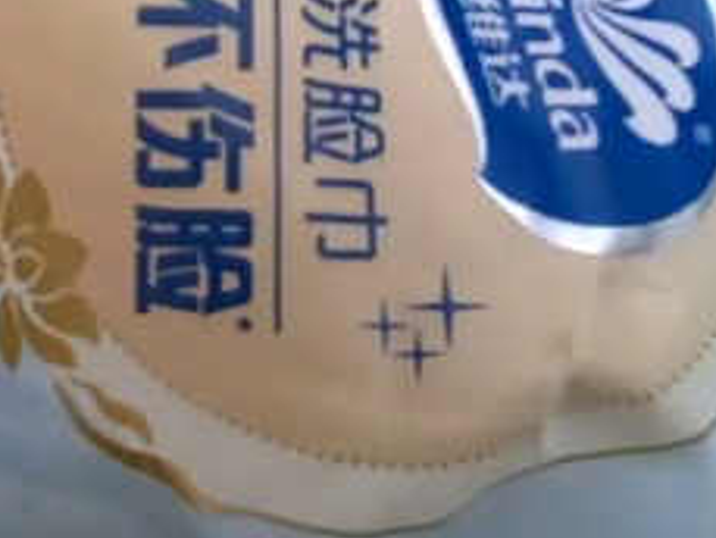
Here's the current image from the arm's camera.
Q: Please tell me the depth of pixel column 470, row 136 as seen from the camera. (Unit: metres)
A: Its depth is about 0.062 metres.
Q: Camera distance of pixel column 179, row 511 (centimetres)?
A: I'd estimate 6.2 centimetres.
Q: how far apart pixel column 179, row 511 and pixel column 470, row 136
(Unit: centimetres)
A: About 2.9 centimetres apart.
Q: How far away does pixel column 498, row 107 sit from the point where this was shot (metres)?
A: Maybe 0.062 metres.
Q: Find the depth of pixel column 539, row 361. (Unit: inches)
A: Looks like 2.5 inches.
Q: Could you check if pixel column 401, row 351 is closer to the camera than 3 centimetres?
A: no
